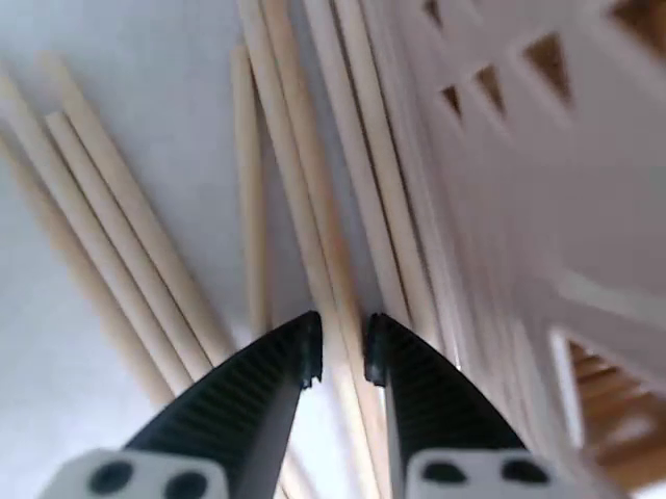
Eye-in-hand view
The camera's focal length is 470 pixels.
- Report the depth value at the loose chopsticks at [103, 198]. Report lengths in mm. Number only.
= 138
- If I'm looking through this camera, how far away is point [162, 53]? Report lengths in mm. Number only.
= 131
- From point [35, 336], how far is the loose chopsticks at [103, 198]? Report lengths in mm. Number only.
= 48
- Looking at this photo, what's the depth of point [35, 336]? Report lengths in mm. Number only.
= 145
